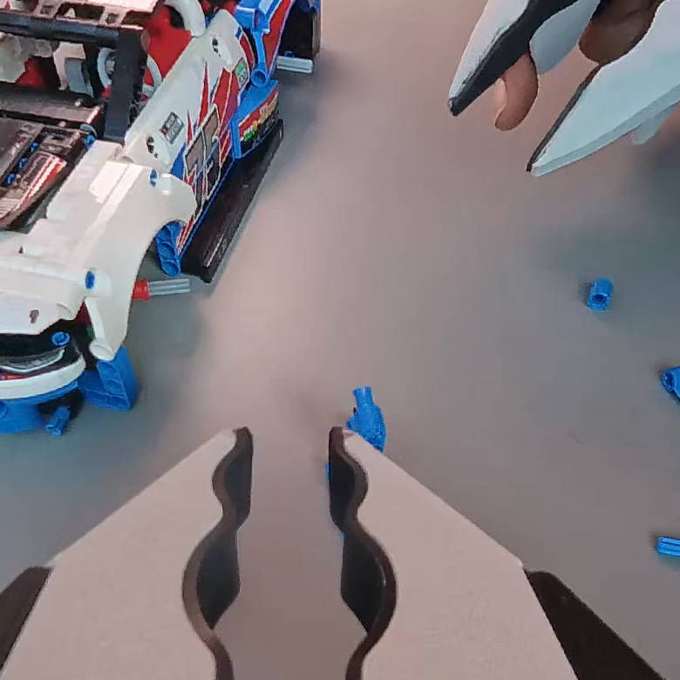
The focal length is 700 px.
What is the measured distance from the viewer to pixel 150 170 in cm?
23.7

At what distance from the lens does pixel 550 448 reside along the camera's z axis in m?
0.22

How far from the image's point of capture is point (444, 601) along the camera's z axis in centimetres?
8.6

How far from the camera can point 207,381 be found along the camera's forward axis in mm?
238

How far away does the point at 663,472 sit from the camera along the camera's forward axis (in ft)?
0.71

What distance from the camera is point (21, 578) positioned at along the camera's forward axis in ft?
0.28

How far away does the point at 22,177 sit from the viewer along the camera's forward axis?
22.6cm

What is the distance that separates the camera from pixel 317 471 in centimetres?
21.4
